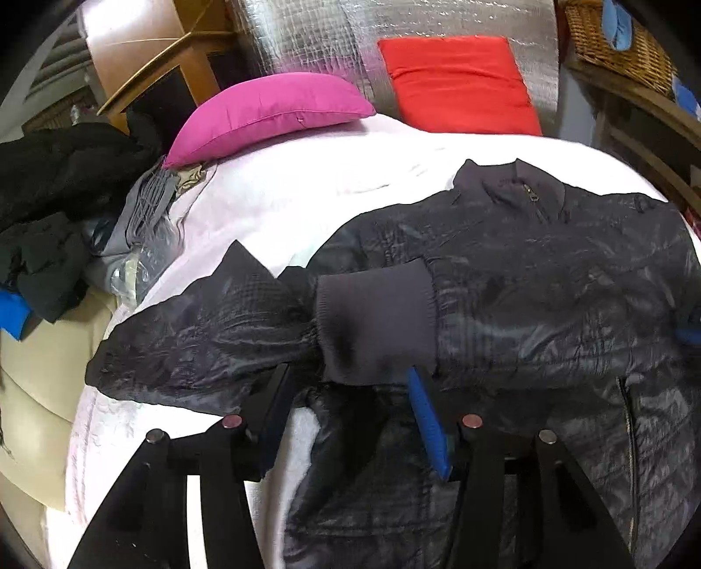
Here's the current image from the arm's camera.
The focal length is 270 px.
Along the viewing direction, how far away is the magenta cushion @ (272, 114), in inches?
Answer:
13.5 inches
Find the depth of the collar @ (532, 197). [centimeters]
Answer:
24.9 centimeters
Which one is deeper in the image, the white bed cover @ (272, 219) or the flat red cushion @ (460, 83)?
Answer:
the flat red cushion
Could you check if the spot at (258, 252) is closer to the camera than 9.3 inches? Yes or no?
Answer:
no
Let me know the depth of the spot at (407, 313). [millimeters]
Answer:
166 millimeters
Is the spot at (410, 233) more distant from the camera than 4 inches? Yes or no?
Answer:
yes
